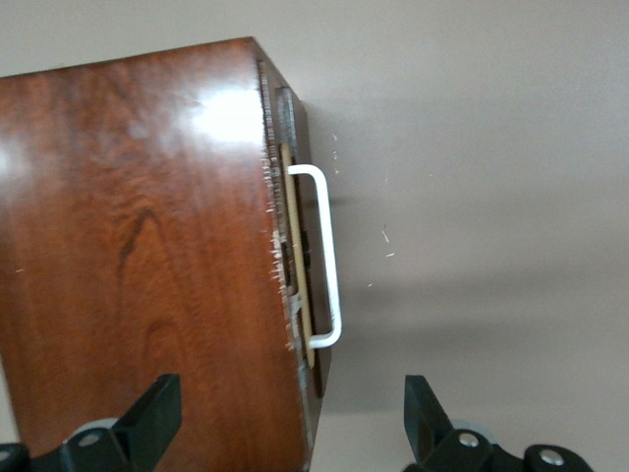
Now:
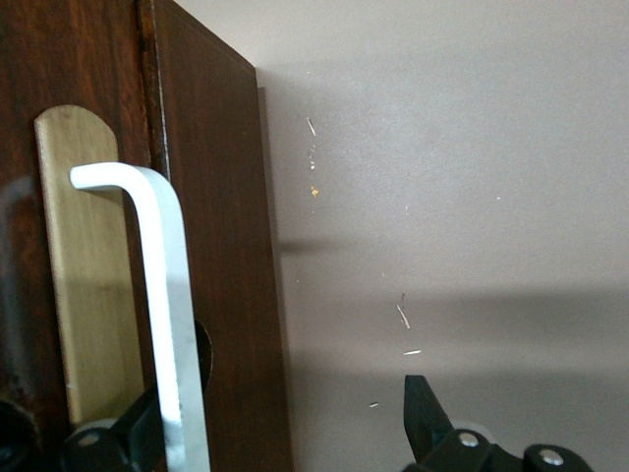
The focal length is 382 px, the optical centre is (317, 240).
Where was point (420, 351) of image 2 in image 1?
[394, 254]
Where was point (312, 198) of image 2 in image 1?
[335, 175]
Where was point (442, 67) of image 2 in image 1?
[404, 108]
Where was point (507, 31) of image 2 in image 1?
[434, 92]
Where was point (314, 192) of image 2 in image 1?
[337, 171]
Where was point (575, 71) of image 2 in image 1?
[464, 114]
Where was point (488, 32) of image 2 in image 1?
[426, 92]
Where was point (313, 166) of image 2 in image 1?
[335, 157]
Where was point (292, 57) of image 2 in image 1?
[322, 96]
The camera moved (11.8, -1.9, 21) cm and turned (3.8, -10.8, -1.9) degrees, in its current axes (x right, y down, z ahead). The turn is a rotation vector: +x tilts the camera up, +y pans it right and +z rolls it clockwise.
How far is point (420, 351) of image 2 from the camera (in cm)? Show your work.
Match in image 1: (394, 254)
Lens distortion: small
Corrected for the turn = (394, 254) rotated by (-3.8, 10.8, 1.9) degrees = (472, 285)
Parallax in y = 285 - 351 = -66 px
Pixels from centre = 285 - 240 = 45 px
Depth = (focal length · move down - pixels from centre · move ahead) / parallax = (382 · (-1.9) - 45 · 21) / (-66) = (-725.8 - 945) / (-66) = -1670.8 / (-66) = 25.3 cm
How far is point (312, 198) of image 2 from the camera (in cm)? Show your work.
Match in image 1: (335, 175)
Lens distortion: small
Corrected for the turn = (335, 175) rotated by (-3.8, 10.8, 1.9) degrees = (410, 201)
Parallax in x = 410 - 312 = 98 px
Pixels from centre = 410 - 317 = 93 px
Depth = (focal length · move right - pixels from centre · move ahead) / parallax = (382 · 11.8 - 93 · 21) / 98 = (4507.6 - 1953) / 98 = 2554.6 / 98 = 26.1 cm
